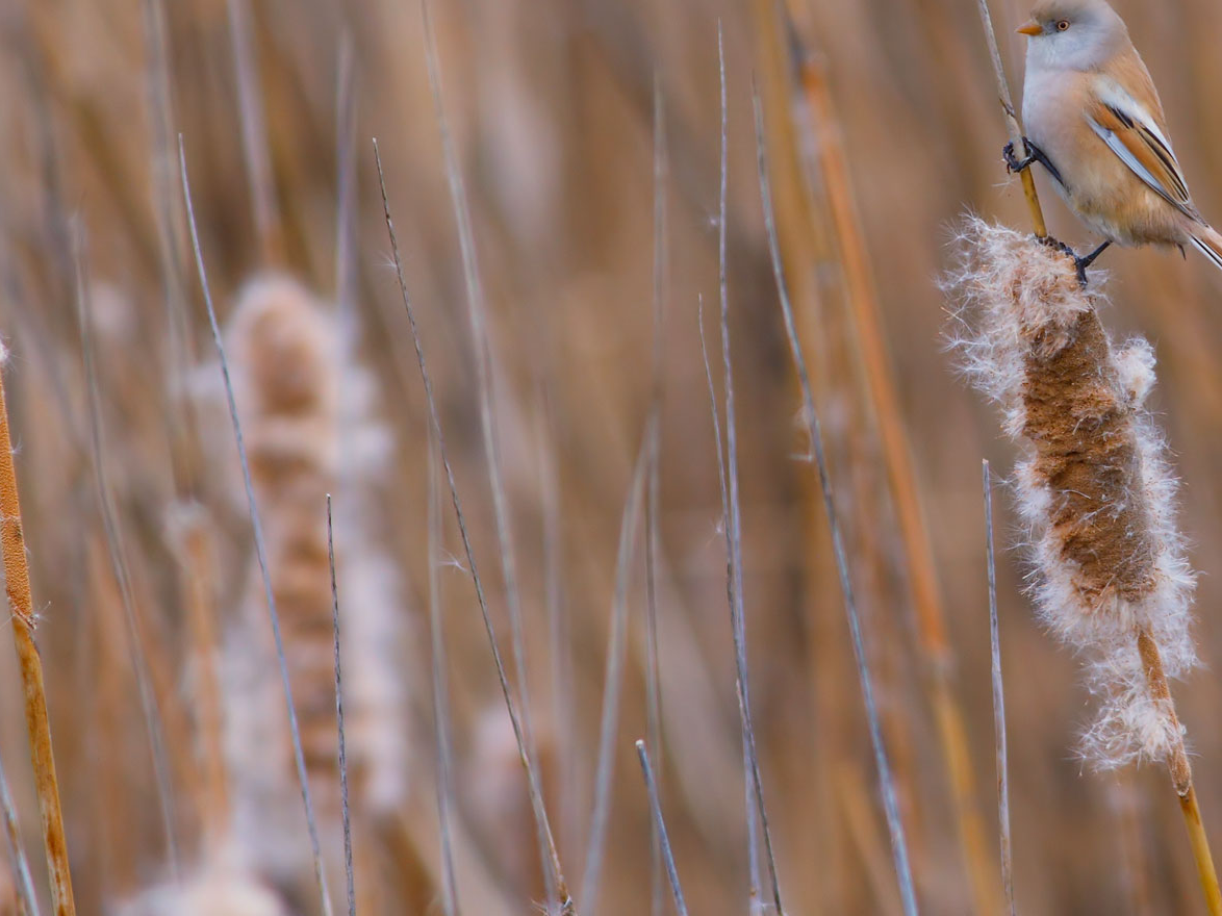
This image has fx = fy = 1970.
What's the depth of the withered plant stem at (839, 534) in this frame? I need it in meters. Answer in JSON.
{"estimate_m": 0.622}
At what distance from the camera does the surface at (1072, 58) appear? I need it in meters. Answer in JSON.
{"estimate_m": 0.858}
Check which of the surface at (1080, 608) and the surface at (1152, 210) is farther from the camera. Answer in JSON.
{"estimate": "surface at (1152, 210)"}
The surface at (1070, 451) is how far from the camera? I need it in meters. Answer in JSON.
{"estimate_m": 0.681}
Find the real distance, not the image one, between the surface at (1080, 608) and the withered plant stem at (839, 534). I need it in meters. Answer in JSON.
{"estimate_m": 0.110}
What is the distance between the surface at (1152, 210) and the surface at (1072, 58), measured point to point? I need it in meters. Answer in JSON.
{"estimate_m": 0.077}
